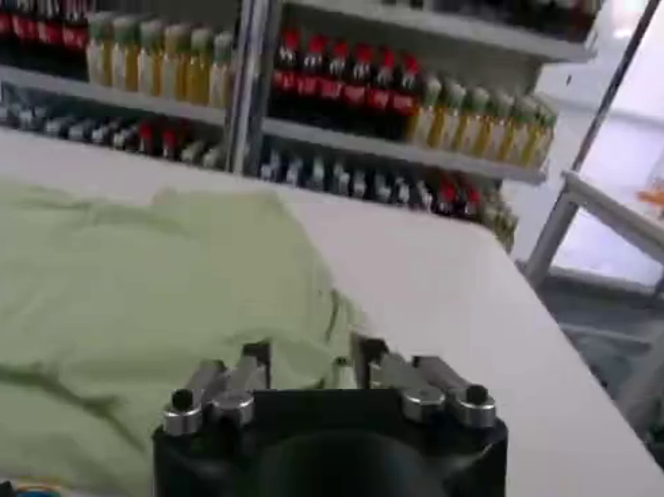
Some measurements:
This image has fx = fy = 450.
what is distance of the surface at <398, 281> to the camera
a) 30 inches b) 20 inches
b)

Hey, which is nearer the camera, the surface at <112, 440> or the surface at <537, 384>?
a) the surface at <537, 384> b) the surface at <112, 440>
b)

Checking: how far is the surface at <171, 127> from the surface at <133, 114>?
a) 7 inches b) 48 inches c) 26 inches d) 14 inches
a)

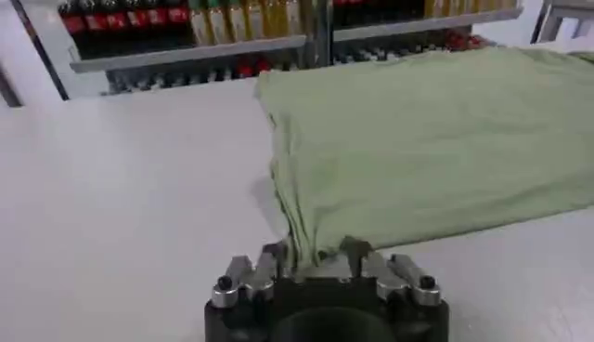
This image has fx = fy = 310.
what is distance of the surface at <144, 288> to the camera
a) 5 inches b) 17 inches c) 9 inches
c)

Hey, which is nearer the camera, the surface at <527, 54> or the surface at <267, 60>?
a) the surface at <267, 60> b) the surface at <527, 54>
b)

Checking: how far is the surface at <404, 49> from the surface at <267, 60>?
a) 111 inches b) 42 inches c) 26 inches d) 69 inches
c)

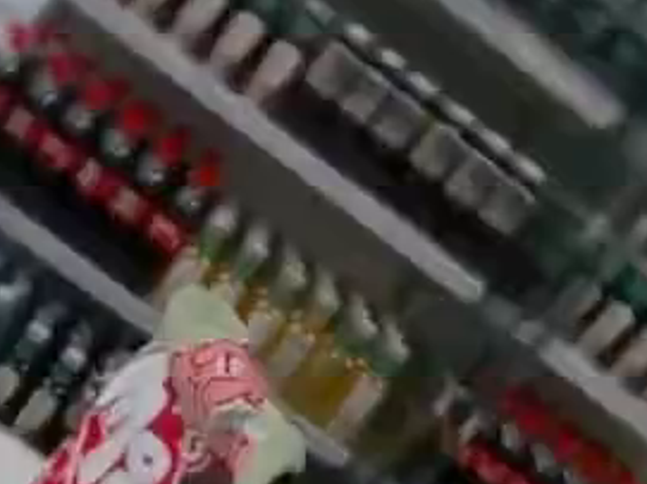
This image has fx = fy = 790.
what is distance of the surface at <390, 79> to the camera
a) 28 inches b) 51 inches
b)

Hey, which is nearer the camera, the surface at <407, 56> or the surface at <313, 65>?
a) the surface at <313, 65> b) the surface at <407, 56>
a)

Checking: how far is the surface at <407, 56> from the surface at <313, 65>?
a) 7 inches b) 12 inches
b)

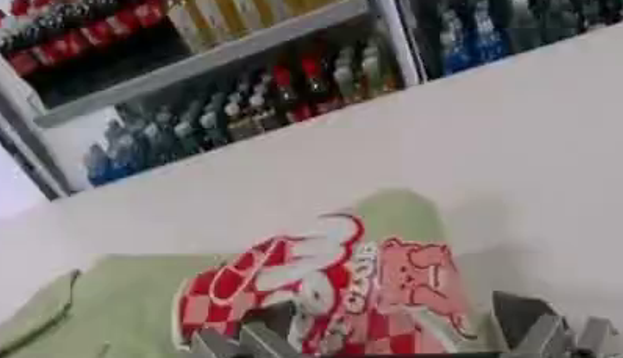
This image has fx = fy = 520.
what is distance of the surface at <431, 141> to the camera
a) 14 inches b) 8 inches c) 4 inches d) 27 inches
a)

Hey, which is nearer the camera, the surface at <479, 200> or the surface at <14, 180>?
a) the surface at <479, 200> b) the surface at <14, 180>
a)

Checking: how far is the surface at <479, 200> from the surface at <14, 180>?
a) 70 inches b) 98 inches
b)

